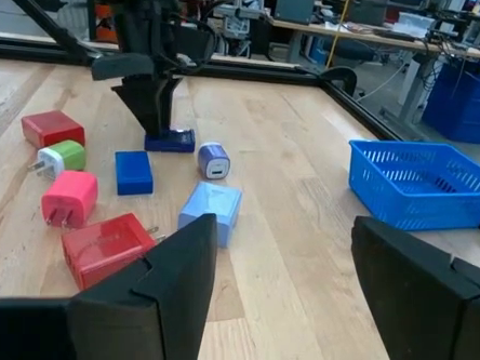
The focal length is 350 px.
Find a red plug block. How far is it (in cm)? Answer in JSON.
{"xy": [49, 128], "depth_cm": 38.0}
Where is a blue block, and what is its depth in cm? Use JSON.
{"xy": [215, 199], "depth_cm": 32.0}
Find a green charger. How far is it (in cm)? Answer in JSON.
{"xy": [61, 156], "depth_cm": 33.8}
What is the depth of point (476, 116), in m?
2.936
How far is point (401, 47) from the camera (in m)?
2.466
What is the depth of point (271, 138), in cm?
51.5
